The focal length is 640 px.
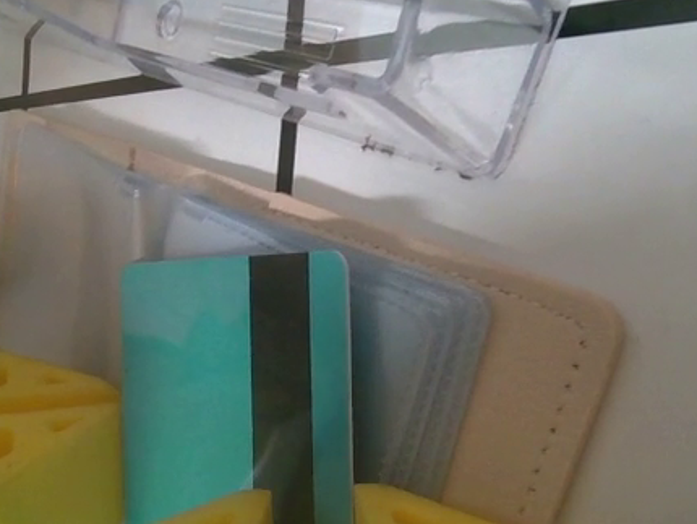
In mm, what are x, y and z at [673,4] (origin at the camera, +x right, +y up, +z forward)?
(38, 30, 79)

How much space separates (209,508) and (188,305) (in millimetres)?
37

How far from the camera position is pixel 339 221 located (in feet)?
0.35

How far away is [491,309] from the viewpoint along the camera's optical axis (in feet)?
0.30

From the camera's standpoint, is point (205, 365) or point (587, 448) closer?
point (587, 448)

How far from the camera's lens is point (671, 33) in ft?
0.26

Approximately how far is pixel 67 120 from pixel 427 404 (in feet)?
0.39

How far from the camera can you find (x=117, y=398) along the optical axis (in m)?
0.13

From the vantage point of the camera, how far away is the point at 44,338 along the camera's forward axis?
162 millimetres

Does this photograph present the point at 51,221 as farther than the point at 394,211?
Yes

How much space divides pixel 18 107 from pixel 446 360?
0.14m

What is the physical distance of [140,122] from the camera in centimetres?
14.0

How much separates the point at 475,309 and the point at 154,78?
0.09 metres

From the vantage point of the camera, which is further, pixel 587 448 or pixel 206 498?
pixel 206 498

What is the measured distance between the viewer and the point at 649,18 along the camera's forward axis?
8.0 centimetres

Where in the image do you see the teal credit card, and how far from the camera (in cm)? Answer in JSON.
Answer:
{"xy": [211, 377], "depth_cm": 10.3}

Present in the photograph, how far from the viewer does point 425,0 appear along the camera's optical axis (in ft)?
0.32

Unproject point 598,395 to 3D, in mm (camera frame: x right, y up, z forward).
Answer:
(31, -17, 82)
